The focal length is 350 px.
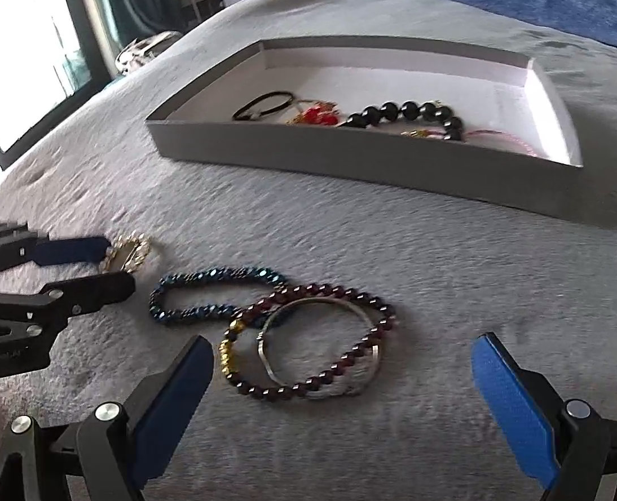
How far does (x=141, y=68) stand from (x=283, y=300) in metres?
0.50

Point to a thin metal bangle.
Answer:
(316, 334)

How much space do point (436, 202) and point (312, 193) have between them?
2.82 inches

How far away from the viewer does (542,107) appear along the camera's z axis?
211 mm

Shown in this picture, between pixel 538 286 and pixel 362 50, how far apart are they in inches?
11.19

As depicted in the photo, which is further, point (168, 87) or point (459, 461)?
point (168, 87)

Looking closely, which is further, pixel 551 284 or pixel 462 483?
pixel 551 284

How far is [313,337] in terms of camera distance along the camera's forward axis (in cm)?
14.3

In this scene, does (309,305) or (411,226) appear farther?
(411,226)

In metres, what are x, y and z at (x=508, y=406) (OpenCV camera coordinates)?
(0.053, 0.043, 0.076)

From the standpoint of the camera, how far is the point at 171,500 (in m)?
0.10

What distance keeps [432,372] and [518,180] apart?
10.9 cm

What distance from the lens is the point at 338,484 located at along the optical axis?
10.1cm

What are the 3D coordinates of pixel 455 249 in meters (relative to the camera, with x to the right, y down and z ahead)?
(0.072, 0.000, 0.160)

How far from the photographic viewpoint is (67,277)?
190 millimetres

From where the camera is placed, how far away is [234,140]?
0.691ft

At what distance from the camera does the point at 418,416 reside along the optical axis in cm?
11.4

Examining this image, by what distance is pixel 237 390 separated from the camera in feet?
0.43
